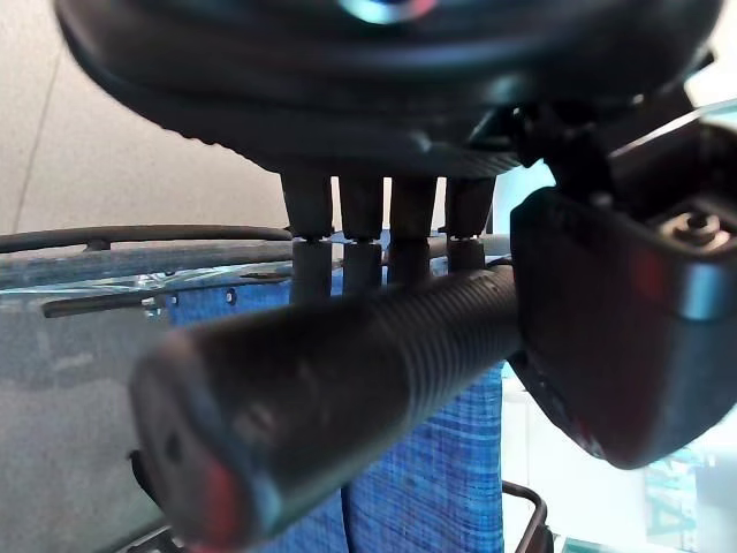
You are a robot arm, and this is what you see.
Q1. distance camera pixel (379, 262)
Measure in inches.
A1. Approx. 5.1 in.

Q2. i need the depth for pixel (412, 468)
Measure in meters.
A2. Approx. 0.400 m.

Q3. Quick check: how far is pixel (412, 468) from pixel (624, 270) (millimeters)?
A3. Approx. 398 mm.

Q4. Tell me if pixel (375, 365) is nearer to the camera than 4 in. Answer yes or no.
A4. Yes.

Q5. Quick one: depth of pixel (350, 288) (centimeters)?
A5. Approx. 12.5 cm.

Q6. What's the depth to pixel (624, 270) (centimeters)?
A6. Approx. 5.9 cm.

